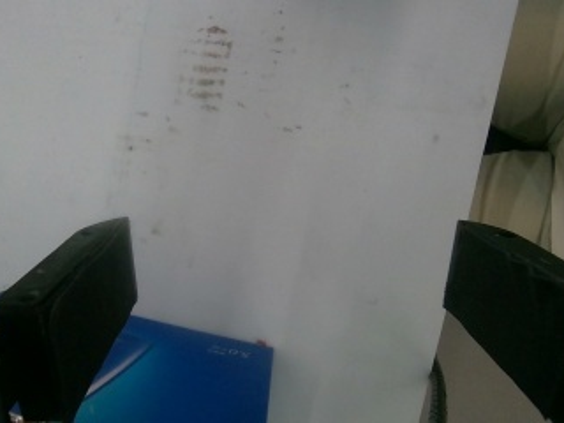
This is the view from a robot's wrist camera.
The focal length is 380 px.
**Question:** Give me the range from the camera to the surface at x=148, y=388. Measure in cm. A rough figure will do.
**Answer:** 24 centimeters

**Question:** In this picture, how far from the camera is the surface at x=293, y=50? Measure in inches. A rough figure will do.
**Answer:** 13 inches

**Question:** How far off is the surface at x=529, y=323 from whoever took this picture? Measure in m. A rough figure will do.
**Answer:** 0.07 meters

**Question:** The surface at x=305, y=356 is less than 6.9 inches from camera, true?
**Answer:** no

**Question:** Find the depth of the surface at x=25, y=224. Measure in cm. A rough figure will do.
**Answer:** 33 centimeters

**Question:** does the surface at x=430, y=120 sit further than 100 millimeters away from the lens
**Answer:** yes

